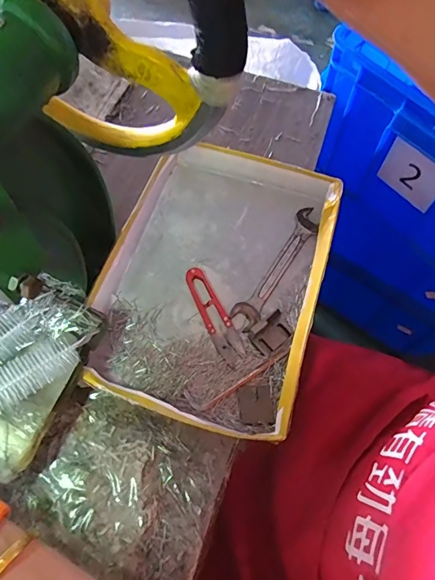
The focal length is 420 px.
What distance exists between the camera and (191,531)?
0.365 metres

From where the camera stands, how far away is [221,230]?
0.494m

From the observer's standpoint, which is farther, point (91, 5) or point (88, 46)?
point (88, 46)

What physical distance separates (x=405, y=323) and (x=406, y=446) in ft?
2.411

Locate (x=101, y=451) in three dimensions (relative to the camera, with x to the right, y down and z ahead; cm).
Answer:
(-10.7, 14.8, 38.4)

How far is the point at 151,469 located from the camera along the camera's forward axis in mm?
382

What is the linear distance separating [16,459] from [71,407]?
9.2 cm

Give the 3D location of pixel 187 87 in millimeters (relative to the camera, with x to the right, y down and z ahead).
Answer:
(-23, -153, 315)

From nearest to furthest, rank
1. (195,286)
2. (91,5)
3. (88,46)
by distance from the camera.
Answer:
(91,5), (88,46), (195,286)

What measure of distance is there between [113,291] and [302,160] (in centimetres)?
29.6

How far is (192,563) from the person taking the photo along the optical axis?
0.355 meters

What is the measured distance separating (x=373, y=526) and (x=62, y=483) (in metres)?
0.263

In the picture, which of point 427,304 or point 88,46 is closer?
point 88,46

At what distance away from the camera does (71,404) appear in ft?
1.329

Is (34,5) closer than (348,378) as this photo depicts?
Yes

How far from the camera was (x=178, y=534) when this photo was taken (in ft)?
1.190

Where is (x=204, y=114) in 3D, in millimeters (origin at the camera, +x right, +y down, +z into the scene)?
(-11, -138, 329)

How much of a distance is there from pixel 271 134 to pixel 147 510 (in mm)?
470

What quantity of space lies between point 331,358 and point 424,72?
0.347m

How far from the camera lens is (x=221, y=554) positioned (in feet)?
1.381

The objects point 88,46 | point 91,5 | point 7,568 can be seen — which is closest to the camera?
point 7,568

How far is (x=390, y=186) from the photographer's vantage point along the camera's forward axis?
68.6 cm

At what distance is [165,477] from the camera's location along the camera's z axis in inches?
15.02
